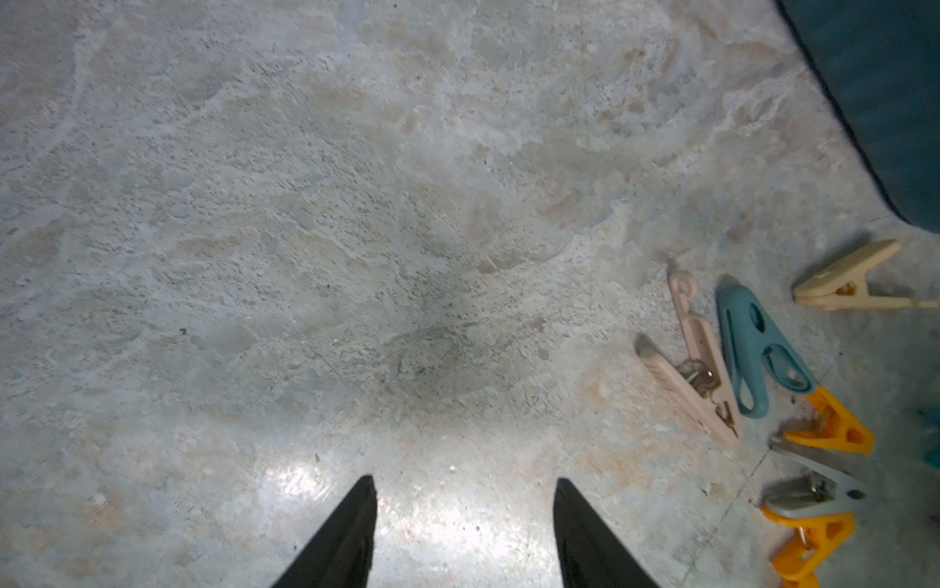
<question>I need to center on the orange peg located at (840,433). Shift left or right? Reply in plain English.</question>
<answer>To grasp the orange peg located at (840,433), the jaws have to slide right.</answer>
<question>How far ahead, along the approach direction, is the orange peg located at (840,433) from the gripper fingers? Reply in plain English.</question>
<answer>In the pointing direction, the distance still to close between the jaws and the orange peg located at (840,433) is 2 inches.</answer>
